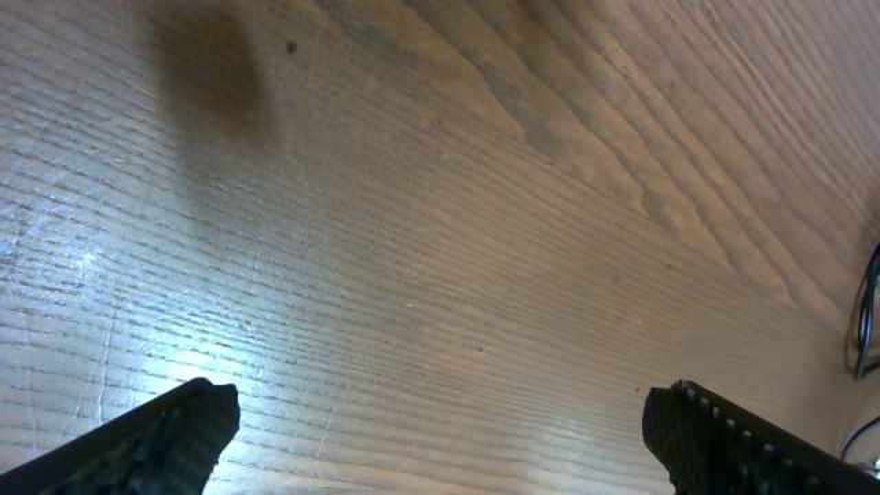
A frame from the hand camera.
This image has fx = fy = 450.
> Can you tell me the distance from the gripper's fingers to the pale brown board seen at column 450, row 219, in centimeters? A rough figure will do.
10 centimeters.
